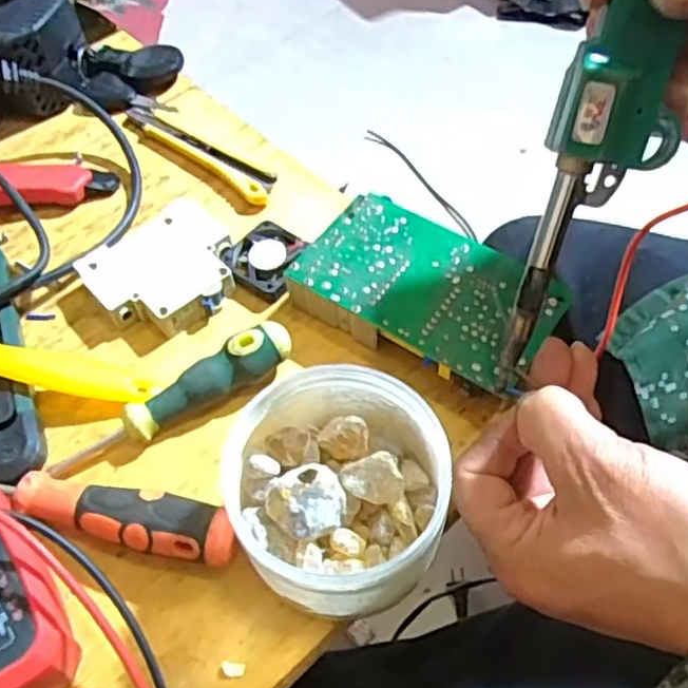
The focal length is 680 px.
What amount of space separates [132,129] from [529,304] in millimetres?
300

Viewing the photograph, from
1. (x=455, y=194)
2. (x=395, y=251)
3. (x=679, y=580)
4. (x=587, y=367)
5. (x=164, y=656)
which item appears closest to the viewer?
(x=679, y=580)

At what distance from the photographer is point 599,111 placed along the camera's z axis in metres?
0.243

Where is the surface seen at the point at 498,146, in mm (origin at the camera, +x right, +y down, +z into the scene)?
(273, -349, 1212)

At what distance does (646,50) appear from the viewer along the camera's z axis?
0.242 metres

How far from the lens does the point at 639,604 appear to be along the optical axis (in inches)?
8.84

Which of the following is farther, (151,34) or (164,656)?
(151,34)

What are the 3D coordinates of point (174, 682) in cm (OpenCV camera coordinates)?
(-6.6, 13.2, 26.3)

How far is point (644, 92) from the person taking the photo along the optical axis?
24.6 centimetres

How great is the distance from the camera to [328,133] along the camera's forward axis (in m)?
1.232

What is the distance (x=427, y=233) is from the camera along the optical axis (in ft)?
1.146

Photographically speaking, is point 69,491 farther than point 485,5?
No

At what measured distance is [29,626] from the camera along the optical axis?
0.243 metres

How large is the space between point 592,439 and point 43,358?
0.248 m

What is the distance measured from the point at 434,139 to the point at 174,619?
108.5 centimetres

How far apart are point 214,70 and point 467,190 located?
1.860 ft

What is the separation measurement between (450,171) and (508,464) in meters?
0.992

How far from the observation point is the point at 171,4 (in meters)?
1.455

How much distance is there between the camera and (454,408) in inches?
12.81

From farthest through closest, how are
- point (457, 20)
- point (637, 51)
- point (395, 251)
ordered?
point (457, 20), point (395, 251), point (637, 51)

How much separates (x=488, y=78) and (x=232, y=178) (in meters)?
1.025

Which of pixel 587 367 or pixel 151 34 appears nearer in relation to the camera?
pixel 587 367

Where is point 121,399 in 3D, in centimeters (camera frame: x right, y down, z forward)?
(-10.7, 2.7, 32.9)
